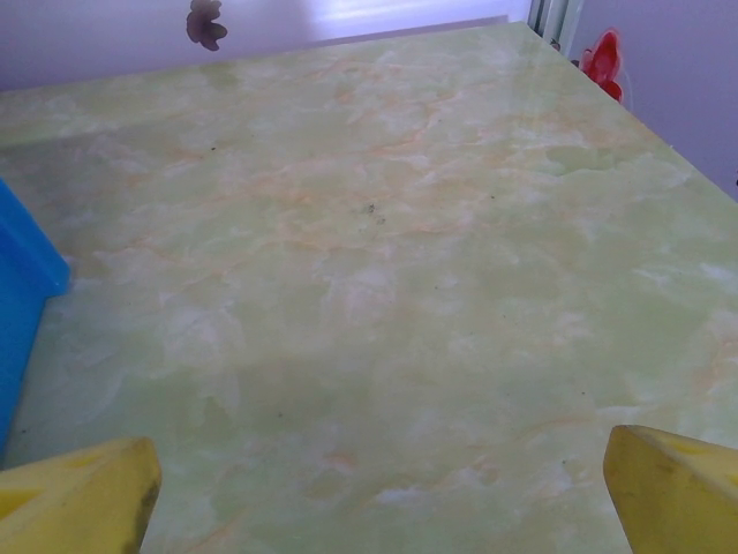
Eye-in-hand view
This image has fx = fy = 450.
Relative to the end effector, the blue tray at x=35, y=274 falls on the left.
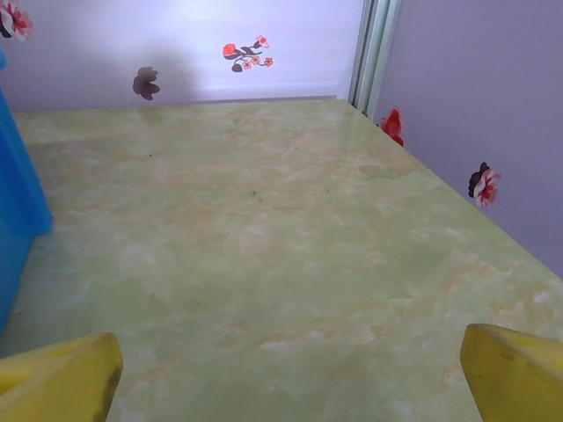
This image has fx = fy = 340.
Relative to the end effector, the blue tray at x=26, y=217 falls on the left.
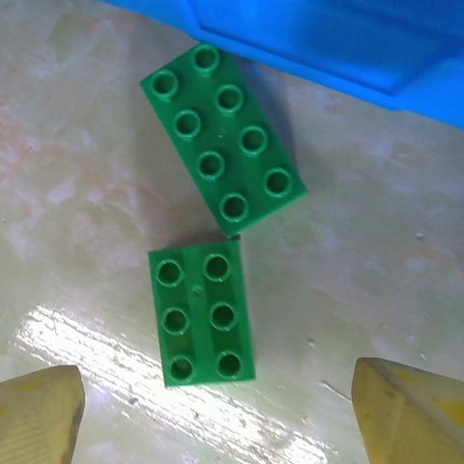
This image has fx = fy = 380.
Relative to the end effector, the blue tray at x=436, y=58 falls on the right.
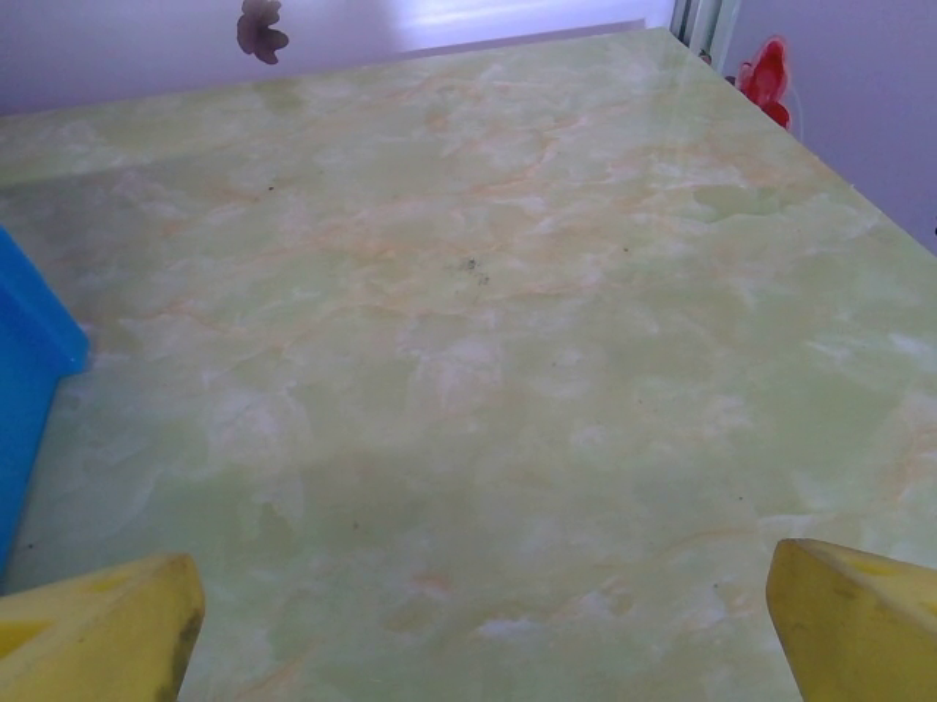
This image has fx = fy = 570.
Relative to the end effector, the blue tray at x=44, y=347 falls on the left.
